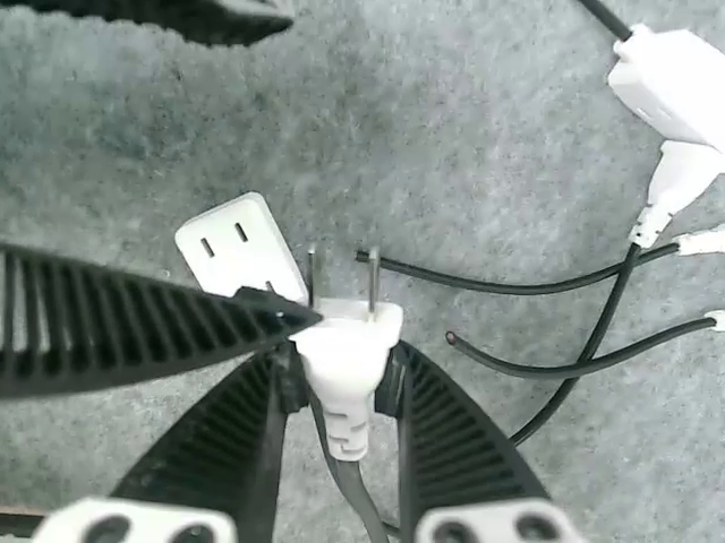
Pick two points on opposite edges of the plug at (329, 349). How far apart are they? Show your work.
Actual size ≈ 2.0 cm
Opposite edges: (296, 342), (387, 361)
Apparent size = √((387 - 296)² + (361 - 342)²) = 93 px
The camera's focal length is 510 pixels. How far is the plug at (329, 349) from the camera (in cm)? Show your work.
Distance from the camera = focal length · actual size / apparent size = 510 · 2.0 / 93 = 11.0 cm
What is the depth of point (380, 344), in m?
0.107
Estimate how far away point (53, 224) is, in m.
0.176
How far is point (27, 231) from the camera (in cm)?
17.6
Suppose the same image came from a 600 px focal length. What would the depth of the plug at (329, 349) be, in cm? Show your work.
Distance from the camera = focal length · actual size / apparent size = 600 · 2.0 / 93 = 12.9 cm
